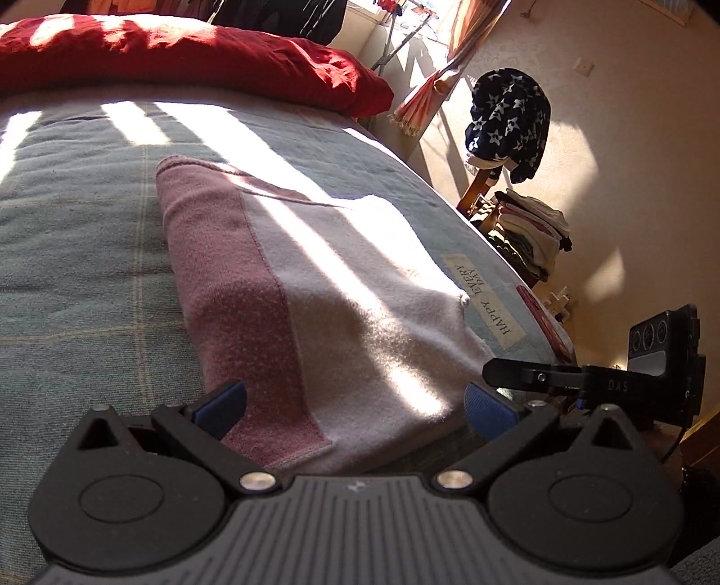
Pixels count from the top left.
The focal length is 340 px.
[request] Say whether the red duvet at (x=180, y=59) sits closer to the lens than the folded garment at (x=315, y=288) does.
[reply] no
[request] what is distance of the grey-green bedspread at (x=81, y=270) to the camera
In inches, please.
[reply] Somewhere near 7.3 in.
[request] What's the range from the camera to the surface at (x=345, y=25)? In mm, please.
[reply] Depth: 1956 mm.
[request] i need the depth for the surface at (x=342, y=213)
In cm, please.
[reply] Close to 32.0 cm.
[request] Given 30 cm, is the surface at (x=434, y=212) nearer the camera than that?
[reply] no
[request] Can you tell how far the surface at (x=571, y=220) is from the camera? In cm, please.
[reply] 125.3 cm from the camera.
